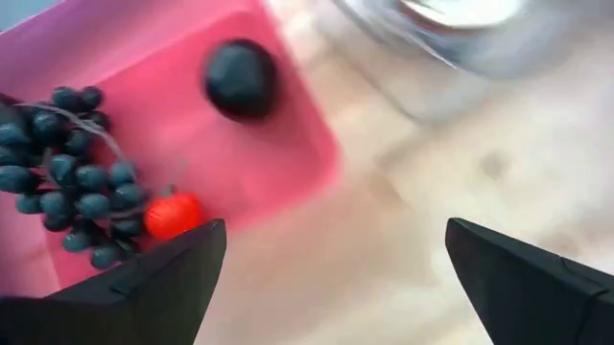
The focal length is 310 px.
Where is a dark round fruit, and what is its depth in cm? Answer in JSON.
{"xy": [241, 79], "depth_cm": 19.9}
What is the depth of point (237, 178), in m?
0.240
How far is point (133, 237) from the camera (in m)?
0.223
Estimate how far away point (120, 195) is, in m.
0.208
